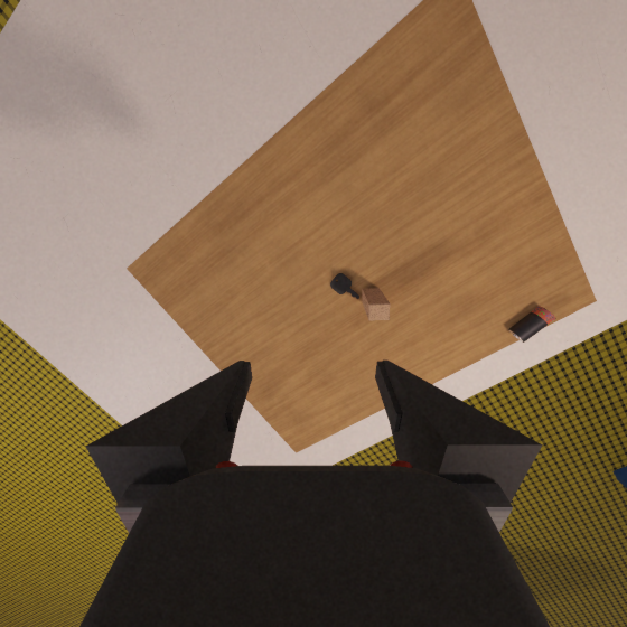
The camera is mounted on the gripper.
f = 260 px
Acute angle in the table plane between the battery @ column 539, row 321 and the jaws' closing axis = 48°
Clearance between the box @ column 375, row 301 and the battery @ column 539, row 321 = 0.19 metres
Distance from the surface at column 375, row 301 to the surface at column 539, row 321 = 0.24 metres
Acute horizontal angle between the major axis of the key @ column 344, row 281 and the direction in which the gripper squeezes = 39°
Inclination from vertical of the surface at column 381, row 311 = 90°
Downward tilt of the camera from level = 70°
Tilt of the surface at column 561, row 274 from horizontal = 0°
